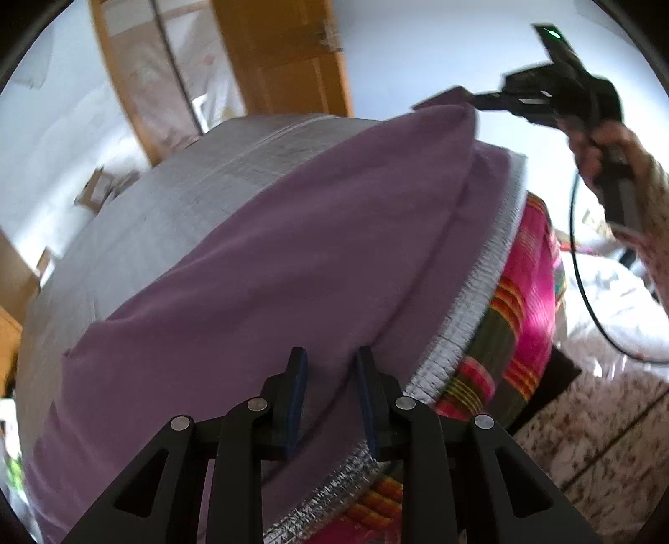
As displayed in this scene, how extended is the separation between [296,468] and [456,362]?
93 mm

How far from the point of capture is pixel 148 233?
262 millimetres

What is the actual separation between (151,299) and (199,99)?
1895mm

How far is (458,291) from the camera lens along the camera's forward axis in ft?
0.448

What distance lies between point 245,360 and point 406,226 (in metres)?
0.125

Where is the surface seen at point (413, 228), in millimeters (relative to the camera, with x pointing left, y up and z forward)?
(-51, 37, 157)

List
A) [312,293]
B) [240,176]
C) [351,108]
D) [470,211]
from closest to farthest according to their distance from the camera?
[312,293]
[470,211]
[240,176]
[351,108]

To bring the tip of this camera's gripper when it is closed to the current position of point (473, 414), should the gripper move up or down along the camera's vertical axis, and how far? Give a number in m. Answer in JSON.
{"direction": "down", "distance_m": 0.033}

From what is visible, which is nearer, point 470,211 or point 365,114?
point 470,211

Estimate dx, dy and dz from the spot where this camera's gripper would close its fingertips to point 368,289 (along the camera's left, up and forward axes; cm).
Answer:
(-1.9, 3.3, 0.4)

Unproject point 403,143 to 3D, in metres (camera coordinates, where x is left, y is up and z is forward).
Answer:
(-0.063, 0.129, 0.199)

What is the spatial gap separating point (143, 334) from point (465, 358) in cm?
19.7

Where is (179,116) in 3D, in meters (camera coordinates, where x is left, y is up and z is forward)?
(1.043, 1.152, 1.213)

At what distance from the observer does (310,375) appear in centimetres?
11.2

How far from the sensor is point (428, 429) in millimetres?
62

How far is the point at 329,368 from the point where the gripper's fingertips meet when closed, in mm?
18

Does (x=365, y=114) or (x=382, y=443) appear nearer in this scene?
(x=382, y=443)

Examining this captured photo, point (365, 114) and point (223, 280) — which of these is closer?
point (223, 280)

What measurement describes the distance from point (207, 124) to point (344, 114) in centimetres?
109.2

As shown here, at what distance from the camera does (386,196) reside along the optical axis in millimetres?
172

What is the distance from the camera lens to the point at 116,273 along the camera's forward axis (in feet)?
0.754

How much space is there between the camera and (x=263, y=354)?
0.123 metres

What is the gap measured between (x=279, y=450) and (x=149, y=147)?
5.262ft

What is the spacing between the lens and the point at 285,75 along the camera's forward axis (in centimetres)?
103.3

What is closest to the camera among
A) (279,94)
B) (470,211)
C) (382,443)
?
(382,443)

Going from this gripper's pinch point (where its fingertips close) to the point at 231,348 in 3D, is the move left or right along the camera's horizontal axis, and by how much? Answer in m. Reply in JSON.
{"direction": "left", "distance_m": 0.054}

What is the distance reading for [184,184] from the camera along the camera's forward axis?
12.93 inches
